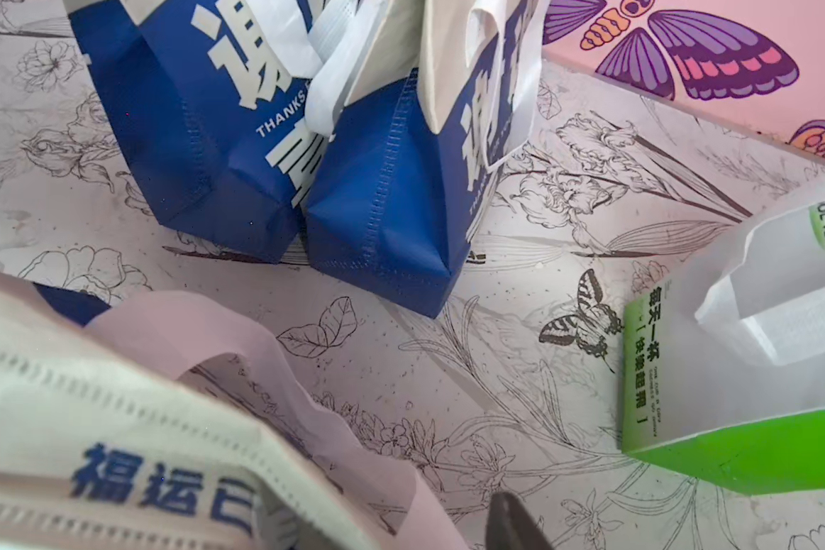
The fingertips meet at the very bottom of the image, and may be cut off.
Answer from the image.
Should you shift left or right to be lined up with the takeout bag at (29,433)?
Left.

